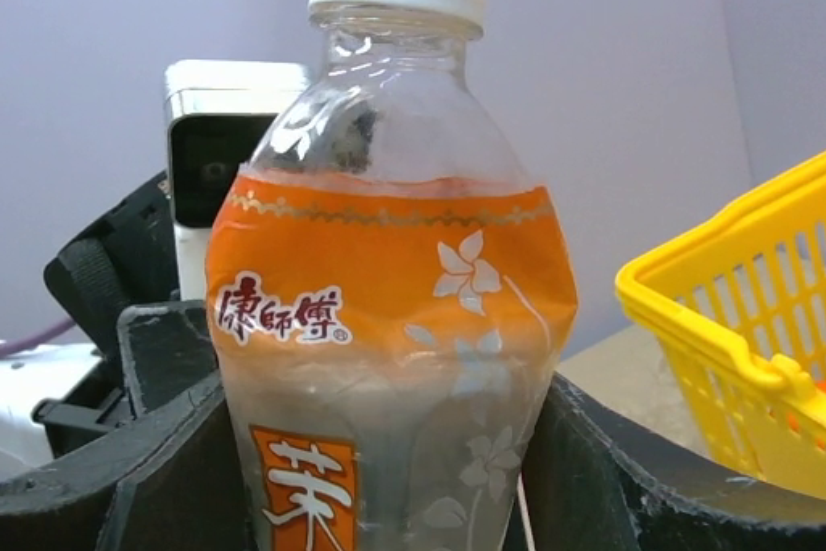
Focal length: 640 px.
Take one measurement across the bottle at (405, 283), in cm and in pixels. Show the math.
Actual size ≈ 6.1 cm
Edges: (206, 283), (572, 283)
Size in pixels = 572 - 206 = 366 px
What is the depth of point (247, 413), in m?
0.100
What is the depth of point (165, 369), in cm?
15.2
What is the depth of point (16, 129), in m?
0.590
